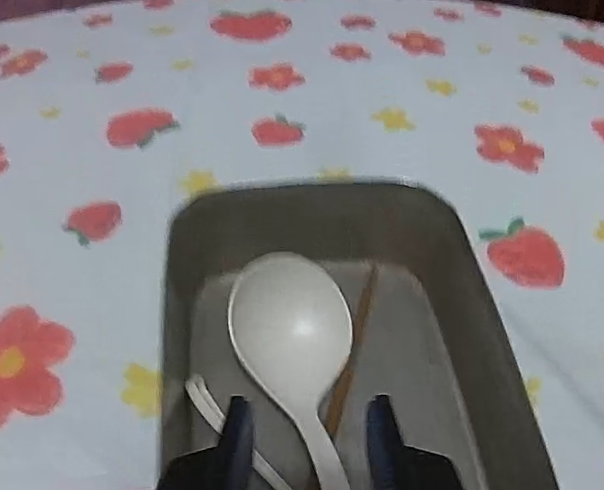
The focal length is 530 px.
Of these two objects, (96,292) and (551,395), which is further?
(96,292)

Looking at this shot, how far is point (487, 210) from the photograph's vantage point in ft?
0.999

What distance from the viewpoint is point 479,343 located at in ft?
0.651

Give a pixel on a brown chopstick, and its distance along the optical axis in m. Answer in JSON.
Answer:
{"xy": [359, 322], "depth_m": 0.241}

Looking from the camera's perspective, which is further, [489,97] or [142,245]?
[489,97]

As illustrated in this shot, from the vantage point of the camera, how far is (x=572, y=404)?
214 mm

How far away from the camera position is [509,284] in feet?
0.866

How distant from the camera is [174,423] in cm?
16.7

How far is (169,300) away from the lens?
0.187 m

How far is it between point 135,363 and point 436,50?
1.279 ft

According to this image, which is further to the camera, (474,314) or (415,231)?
(415,231)

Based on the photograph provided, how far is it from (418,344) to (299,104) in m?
0.214

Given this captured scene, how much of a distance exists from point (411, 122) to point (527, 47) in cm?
23.4

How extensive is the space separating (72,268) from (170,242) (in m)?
0.094

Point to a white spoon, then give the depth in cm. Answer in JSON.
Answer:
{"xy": [291, 328], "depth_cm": 21.5}

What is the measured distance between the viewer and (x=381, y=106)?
0.380 metres

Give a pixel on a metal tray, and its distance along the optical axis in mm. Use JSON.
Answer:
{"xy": [312, 208], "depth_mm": 235}

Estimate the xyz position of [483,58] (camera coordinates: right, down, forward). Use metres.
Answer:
(0.171, -0.180, 0.458)

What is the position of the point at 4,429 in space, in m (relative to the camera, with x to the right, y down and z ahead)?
(-0.134, 0.080, 0.197)

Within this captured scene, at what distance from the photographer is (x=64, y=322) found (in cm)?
23.9
